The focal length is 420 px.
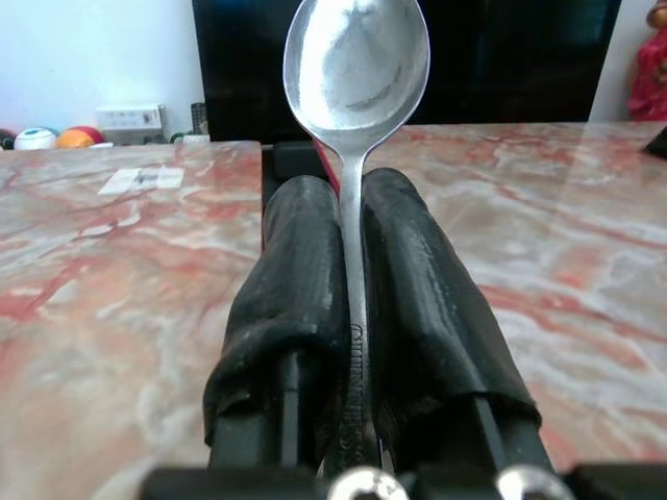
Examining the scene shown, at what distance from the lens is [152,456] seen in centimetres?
16.7

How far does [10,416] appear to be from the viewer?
187mm

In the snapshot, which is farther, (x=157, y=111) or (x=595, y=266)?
(x=157, y=111)

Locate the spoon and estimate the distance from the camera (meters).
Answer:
[356, 64], 0.113 meters

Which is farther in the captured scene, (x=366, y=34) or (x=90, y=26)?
(x=90, y=26)

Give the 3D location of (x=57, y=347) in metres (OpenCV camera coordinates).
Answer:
(-0.153, 0.059, 0.228)

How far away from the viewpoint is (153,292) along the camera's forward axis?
278 millimetres

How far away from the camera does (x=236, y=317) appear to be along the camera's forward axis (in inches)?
2.88

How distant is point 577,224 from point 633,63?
912 millimetres

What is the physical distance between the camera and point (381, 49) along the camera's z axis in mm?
111

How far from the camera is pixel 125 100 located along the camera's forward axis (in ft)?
3.039

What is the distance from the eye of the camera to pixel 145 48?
88.7cm

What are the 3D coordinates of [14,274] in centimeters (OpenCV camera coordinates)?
(-23.1, 2.3, 29.8)

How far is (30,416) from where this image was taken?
187 millimetres

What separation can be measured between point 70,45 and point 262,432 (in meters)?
1.073

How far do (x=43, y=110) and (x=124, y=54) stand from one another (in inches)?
8.92

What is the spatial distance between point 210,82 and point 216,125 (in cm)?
8.6

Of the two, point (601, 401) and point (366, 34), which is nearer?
point (366, 34)
